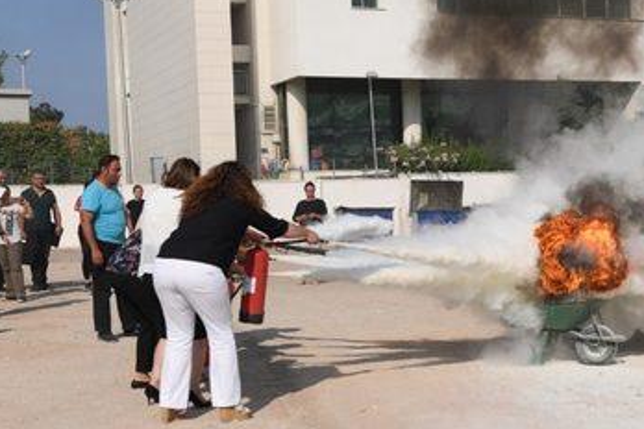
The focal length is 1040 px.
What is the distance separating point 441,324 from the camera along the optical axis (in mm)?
11563

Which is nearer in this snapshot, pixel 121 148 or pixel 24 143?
pixel 24 143

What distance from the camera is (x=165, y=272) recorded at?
22.9 ft

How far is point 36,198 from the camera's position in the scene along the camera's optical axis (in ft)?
53.1

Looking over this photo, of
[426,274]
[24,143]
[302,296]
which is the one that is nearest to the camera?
[426,274]

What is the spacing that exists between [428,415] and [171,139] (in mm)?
40703

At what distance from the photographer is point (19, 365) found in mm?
9843

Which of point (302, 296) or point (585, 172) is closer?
point (585, 172)

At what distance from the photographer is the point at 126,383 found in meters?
8.77

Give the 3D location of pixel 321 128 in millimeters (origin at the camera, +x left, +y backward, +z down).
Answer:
(16, -40192, -3276)

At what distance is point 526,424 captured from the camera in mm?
6708

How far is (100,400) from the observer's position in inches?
321

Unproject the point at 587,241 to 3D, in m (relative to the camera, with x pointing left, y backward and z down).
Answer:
(-2.21, -8.54, 0.22)

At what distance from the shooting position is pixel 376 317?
41.3 feet

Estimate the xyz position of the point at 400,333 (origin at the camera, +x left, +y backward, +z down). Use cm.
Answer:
(-83, -1098, 126)

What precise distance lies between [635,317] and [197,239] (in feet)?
13.5

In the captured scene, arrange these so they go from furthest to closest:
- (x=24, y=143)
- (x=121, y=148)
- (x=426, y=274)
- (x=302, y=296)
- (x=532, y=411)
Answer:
(x=121, y=148)
(x=24, y=143)
(x=302, y=296)
(x=426, y=274)
(x=532, y=411)

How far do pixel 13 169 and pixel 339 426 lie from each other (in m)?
36.6

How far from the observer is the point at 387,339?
1063 cm

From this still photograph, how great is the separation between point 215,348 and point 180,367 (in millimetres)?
293

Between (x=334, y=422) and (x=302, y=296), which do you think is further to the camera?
(x=302, y=296)

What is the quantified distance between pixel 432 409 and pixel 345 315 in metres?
5.72

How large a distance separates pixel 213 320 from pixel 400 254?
2.01 metres
